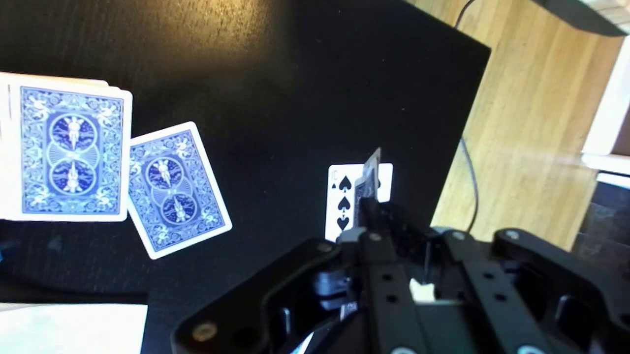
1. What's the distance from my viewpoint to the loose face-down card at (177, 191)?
approximately 26.8 cm
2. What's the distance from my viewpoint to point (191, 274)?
approximately 28.3 cm
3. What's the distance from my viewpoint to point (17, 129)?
approximately 22.1 cm
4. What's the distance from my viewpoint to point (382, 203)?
approximately 16.2 cm
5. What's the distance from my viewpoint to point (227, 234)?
approximately 28.8 cm
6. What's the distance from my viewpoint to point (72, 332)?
approximately 25.4 cm
